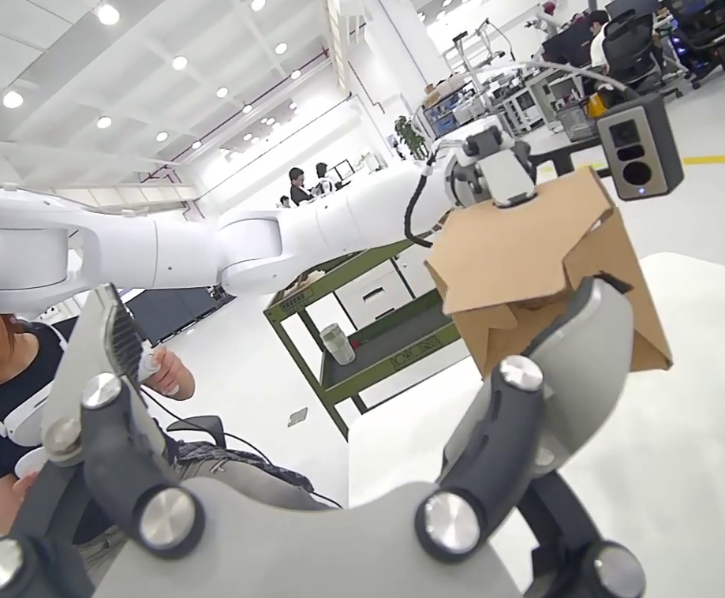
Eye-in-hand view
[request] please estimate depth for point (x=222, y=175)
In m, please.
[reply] Roughly 5.95 meters.
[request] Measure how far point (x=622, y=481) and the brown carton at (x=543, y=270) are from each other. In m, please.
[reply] Roughly 0.33 meters.
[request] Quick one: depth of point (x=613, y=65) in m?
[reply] Roughly 3.47 meters.
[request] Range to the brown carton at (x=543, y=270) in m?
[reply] Roughly 0.15 meters.
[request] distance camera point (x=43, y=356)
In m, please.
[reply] Roughly 0.66 meters.
